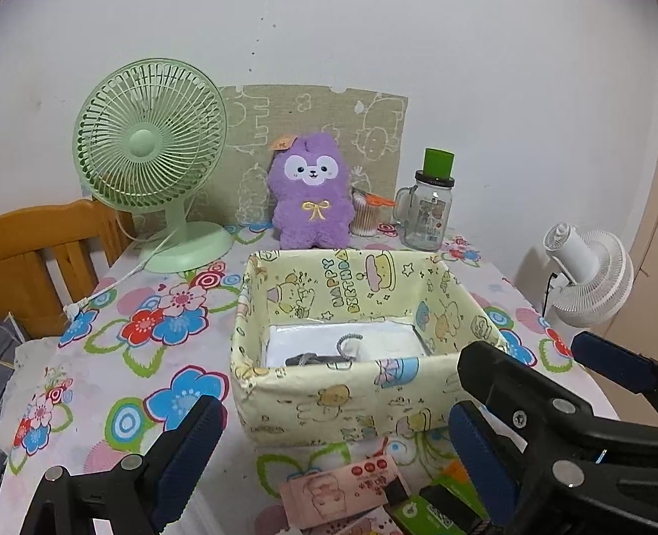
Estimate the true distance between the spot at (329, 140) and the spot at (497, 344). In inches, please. 18.6 inches
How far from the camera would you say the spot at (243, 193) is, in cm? 59.6 centimetres
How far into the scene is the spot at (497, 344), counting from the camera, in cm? 20.1 centimetres
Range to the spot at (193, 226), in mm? 551 millimetres
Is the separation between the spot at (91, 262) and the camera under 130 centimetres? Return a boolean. true
